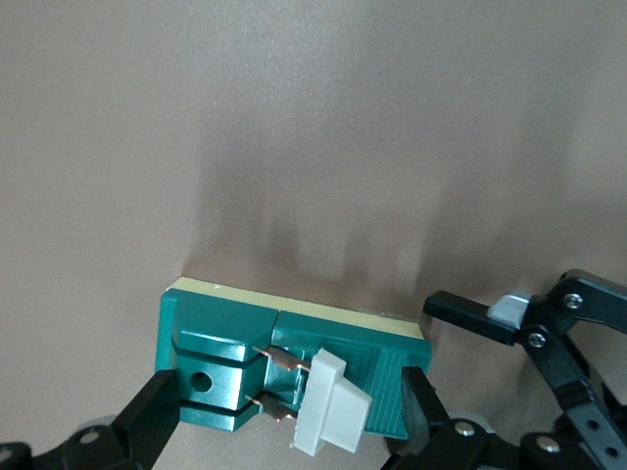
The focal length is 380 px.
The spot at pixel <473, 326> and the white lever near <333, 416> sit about 68 mm from each other.
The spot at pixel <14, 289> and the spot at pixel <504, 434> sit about 264 mm from each other.
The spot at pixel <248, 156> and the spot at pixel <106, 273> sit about 94 mm from each other.
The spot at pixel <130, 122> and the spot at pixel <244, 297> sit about 95 mm from each other.
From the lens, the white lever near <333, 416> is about 139 mm away.
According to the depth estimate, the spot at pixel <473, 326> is 156 mm from the camera.
